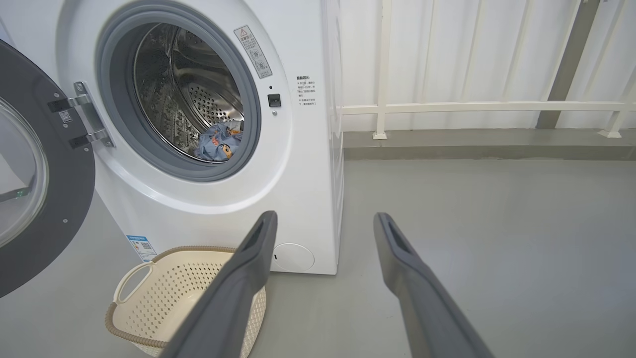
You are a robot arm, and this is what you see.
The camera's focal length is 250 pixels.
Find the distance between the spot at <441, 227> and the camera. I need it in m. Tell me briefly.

About 0.76 m.

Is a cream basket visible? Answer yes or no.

yes

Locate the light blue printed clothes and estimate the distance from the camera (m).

<218, 142>, 0.57 m

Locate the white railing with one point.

<472, 107>

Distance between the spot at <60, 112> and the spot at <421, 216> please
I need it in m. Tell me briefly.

It comes to 0.94 m.

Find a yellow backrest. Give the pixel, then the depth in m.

This photo doesn't show any yellow backrest.

